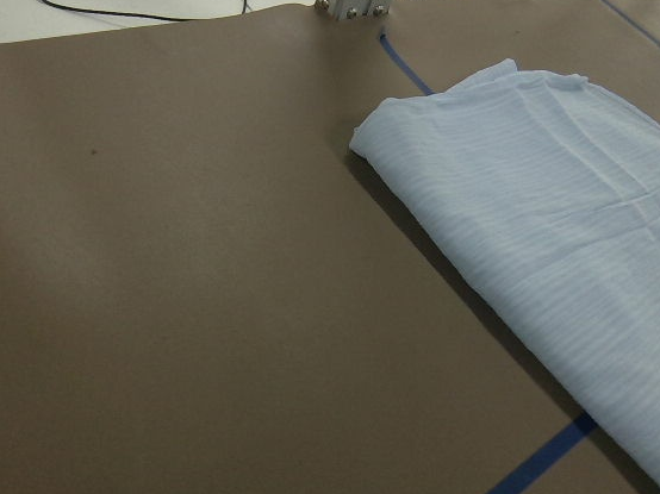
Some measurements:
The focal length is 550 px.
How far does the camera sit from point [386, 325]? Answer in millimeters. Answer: 319 mm
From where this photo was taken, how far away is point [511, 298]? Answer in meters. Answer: 0.335 m
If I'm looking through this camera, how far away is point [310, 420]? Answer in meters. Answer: 0.272 m
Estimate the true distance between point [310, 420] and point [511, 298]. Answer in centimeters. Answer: 14.6 cm
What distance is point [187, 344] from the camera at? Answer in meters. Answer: 0.278 m
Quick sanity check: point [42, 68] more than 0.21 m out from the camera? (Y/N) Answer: Y
